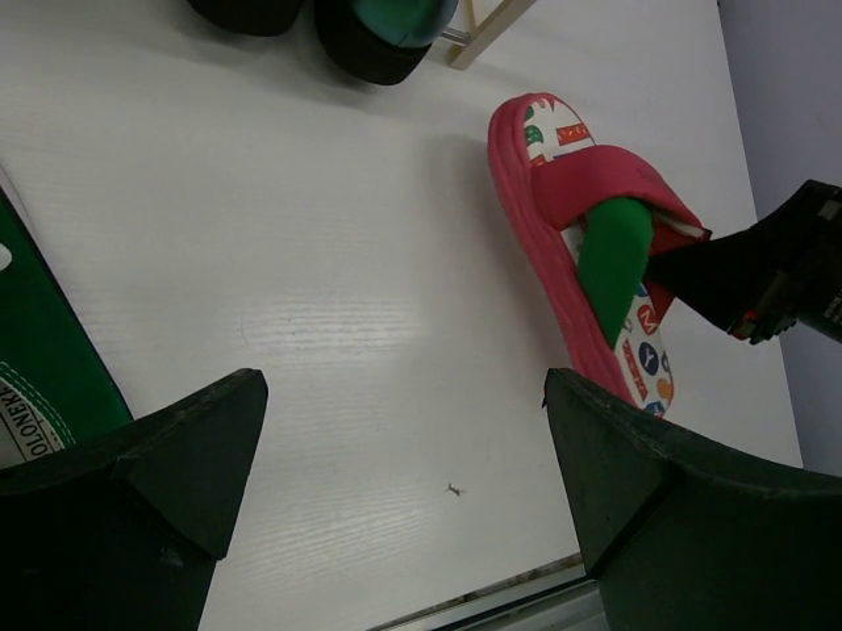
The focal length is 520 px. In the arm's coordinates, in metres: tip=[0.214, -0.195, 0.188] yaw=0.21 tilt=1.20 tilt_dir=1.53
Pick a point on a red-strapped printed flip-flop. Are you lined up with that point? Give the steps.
Red-strapped printed flip-flop: pixel (554, 174)
Spot straight below the gripper: (250, 413)
Error right in the image ≈ 0.162 m
Error up in the image ≈ 0.155 m
Image right, in the arm's axes = (cos(yaw), sin(yaw)) = (cos(0.21), sin(0.21)) = (0.978, 0.208)
Image up, in the arm's axes = (-sin(yaw), cos(yaw)) = (-0.208, 0.978)
Move = error right × image right + error up × image up = 0.162 × (0.978, 0.208) + 0.155 × (-0.208, 0.978) = (0.126, 0.185) m
Goal = tip + move = (0.214, -0.195) + (0.126, 0.185) = (0.340, -0.010) m
Length of the move = √(0.126² + 0.185²) = 0.224 m
Lined up (within 0.02 m)? 0.224 ≥ 0.02, so no
